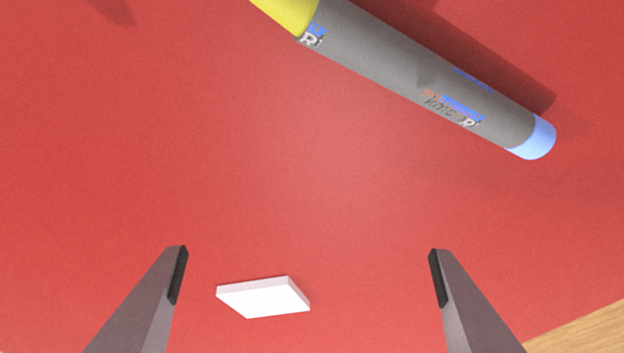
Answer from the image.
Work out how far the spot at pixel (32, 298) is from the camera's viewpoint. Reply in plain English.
From the look of it, the spot at pixel (32, 298) is 0.29 m from the camera.
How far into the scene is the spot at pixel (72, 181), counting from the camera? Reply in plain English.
The spot at pixel (72, 181) sits 0.18 m from the camera.
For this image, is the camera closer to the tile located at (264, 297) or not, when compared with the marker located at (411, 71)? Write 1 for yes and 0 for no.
0
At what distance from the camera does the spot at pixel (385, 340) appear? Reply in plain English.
The spot at pixel (385, 340) lies at roughly 0.43 m from the camera.
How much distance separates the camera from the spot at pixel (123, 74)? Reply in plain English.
The camera depth at the spot at pixel (123, 74) is 0.13 m.
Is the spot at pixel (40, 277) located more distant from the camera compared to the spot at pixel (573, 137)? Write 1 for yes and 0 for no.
1
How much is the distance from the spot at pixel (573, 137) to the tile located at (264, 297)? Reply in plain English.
The 3D distance between the spot at pixel (573, 137) and the tile located at (264, 297) comes to 0.23 m.
